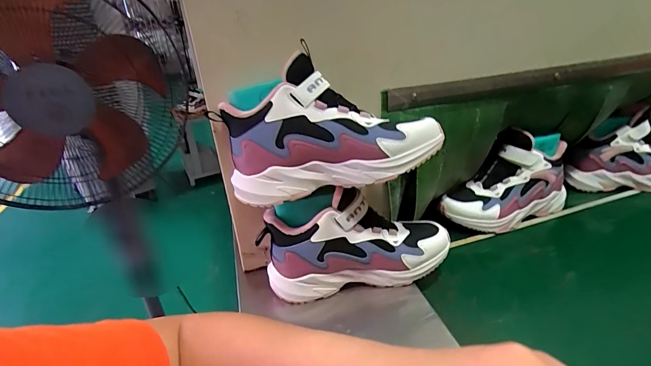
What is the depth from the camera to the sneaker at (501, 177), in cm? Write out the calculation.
Edges: (440, 198), (566, 198)
Physical size parallel to the image plane ≈ 22.0 cm
Apparent size = 566 - 440 = 126 px
Focal length ≈ 370 px
Depth = focal length × physical size / apparent size = 370 × 22.0 / 126 = 64.6 cm
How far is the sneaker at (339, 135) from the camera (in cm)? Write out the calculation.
Edges: (234, 194), (438, 122)
Physical size parallel to the image plane ≈ 25.2 cm
Apparent size = √((438 - 234)² + (194 - 122)²) = 216 px
Depth = focal length × physical size / apparent size = 370 × 25.2 / 216 = 43.2 cm
